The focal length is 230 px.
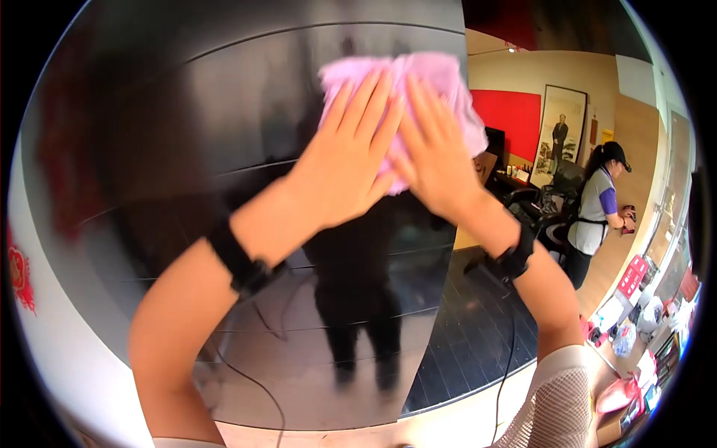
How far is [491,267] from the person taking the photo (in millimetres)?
245

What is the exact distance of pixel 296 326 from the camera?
0.861 metres

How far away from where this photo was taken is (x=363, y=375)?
1.084 metres

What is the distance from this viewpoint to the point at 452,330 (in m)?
1.545

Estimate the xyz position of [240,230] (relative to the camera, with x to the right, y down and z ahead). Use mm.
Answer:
(-85, 4, 152)

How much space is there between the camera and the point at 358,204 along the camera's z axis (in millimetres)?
219

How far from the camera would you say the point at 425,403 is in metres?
1.069

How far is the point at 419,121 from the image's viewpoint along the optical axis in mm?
214

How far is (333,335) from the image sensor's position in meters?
0.928

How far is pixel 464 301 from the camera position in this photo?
176.1cm

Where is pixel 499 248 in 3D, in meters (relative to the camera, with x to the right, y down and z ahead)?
(0.157, 0.026, 0.219)
